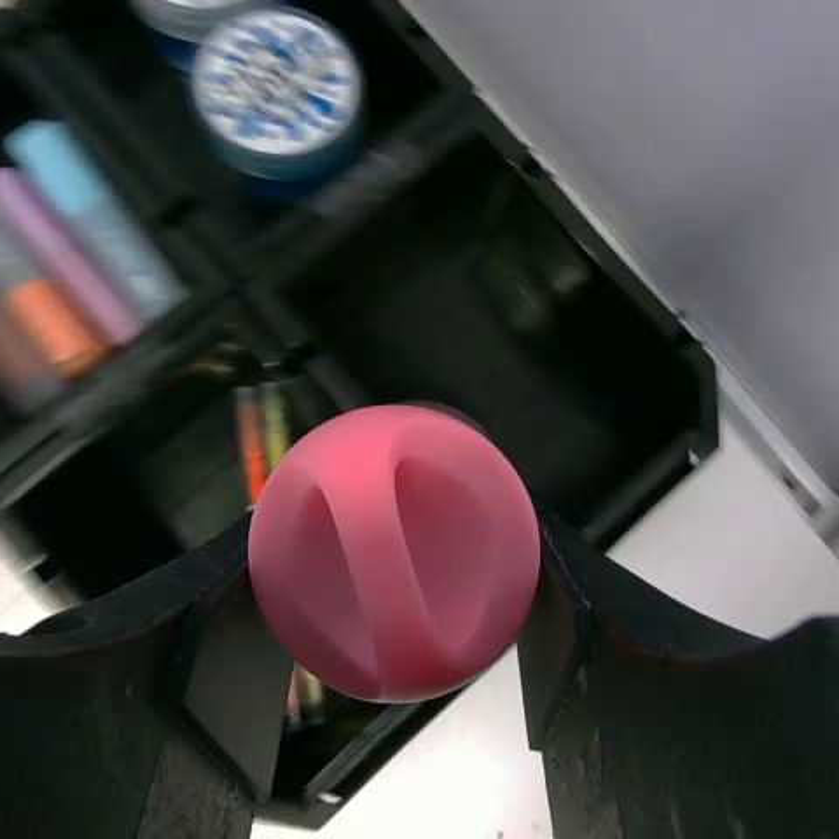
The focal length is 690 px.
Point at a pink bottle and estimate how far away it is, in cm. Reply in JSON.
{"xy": [394, 537], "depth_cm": 9.6}
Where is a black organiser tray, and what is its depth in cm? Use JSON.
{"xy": [441, 275], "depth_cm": 33.5}
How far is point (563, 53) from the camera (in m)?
0.334
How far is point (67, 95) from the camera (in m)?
0.250
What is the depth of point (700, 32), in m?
0.259
